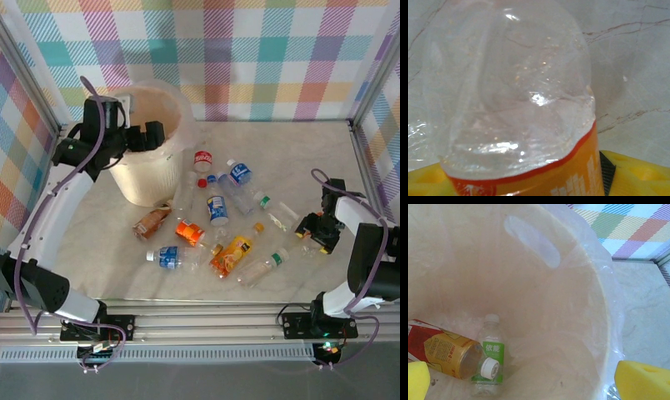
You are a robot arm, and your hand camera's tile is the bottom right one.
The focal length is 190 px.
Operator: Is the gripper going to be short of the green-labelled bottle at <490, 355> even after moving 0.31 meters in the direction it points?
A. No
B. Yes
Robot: A
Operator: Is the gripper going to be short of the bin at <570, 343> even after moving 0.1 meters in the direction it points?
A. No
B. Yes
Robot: A
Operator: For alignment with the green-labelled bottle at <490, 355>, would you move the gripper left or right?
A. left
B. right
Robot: A
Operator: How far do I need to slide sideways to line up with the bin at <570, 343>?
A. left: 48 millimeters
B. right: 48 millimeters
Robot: B
